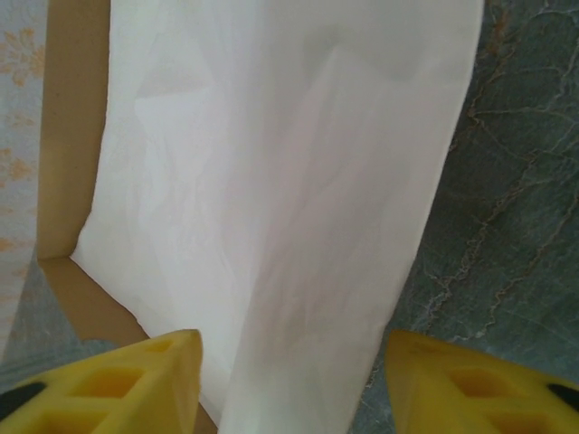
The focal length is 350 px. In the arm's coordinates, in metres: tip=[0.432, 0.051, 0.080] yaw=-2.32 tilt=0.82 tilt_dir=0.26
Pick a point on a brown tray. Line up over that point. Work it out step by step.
Brown tray: pixel (77, 118)
Where the gripper would land: (400, 296)
Error right in the image ≈ -0.208 m
Error up in the image ≈ 0.092 m
Image right, in the arm's axes = (cos(yaw), sin(yaw)) = (cos(-2.32), sin(-2.32)) = (-0.681, -0.732)
Image up, in the arm's axes = (-sin(yaw), cos(yaw)) = (0.732, -0.681)
Move = error right × image right + error up × image up = -0.208 × (-0.681, -0.732) + 0.092 × (0.732, -0.681) = (0.209, 0.090) m
Target = tip + move = (0.432, 0.051) + (0.209, 0.090) = (0.641, 0.141) m
Distance to move = √(0.209² + 0.090²) = 0.228 m
Lined up before moving (within 0.02 m)? 0.228 ≥ 0.02, so no
